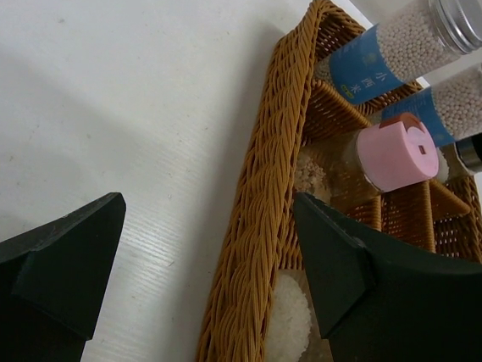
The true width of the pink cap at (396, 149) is 2.1 inches.
